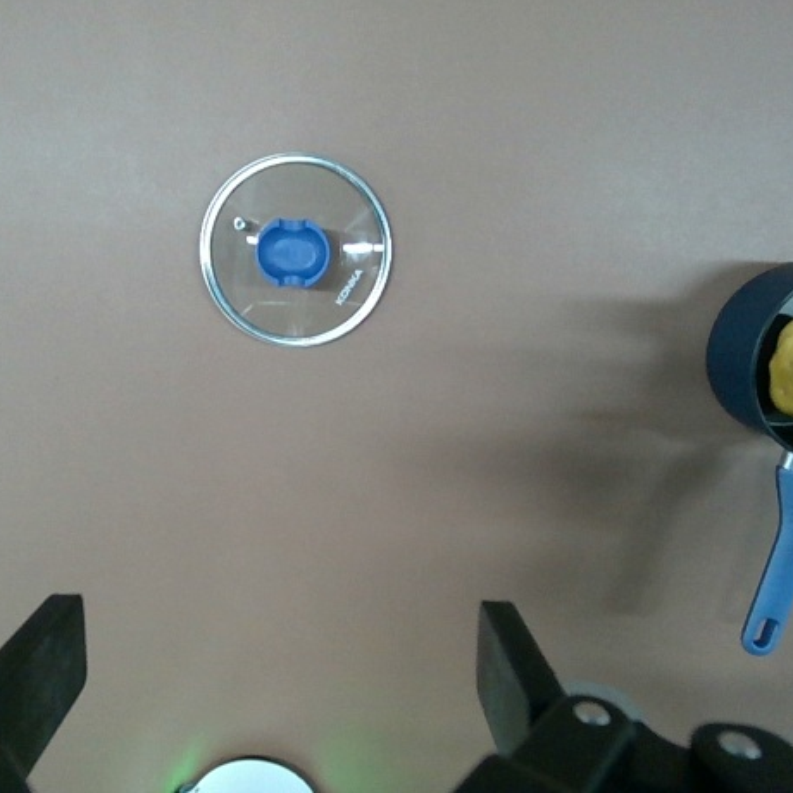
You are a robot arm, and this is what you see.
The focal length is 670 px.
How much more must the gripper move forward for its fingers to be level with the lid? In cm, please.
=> Approximately 40.3 cm
